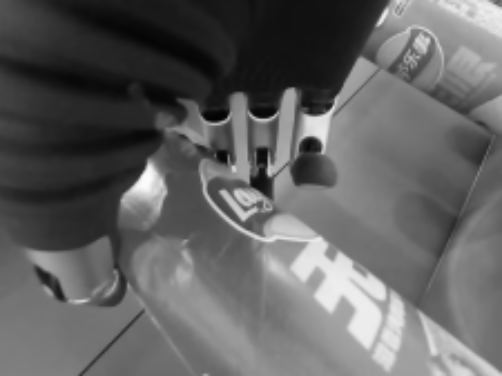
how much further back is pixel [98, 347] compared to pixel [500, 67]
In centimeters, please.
8 cm.
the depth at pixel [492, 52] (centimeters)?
16 cm.
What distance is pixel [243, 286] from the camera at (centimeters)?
8 cm.
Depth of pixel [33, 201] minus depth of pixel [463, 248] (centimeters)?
-20 cm.
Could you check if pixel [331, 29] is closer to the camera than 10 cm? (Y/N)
Y.
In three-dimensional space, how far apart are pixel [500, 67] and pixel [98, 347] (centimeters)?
38 cm.
